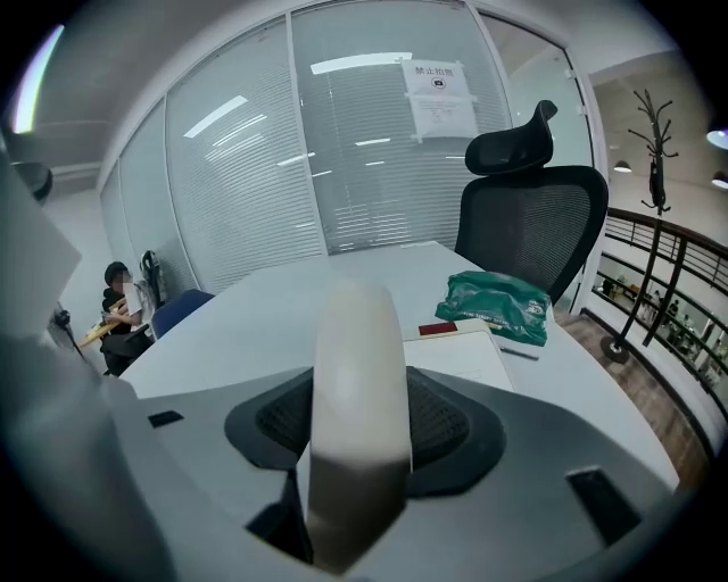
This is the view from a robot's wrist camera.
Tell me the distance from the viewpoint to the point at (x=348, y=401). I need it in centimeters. The point at (x=348, y=401) sits about 7.3 centimeters away.
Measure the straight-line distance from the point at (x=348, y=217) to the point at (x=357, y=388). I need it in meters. About 0.809 meters.
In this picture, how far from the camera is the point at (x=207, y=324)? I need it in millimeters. The camera is 385 millimeters from the point at (x=207, y=324).
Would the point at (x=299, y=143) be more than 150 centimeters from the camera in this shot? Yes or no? no
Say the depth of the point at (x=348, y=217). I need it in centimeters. It's about 79.2 centimeters away.
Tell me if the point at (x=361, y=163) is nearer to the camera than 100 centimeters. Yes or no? yes
